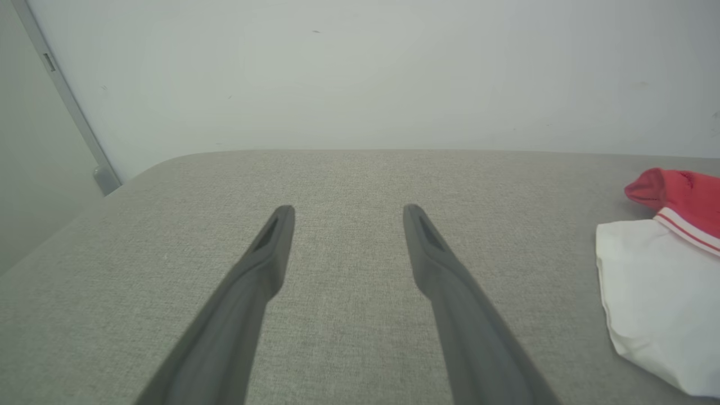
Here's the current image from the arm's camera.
Depth to the point at [374, 331], please.
1: 386 mm
2: 183 mm
2
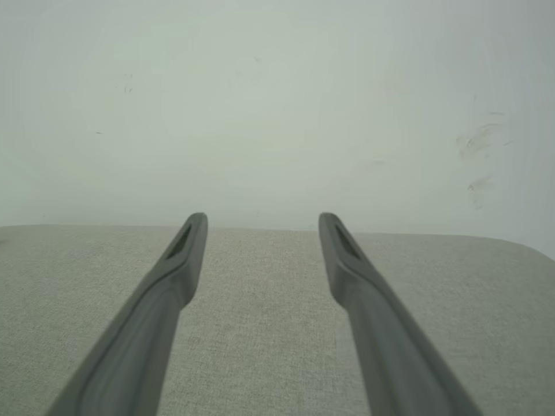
Depth to the point at [540, 231], please.
1: 1315 mm
2: 2742 mm
3: 630 mm
3
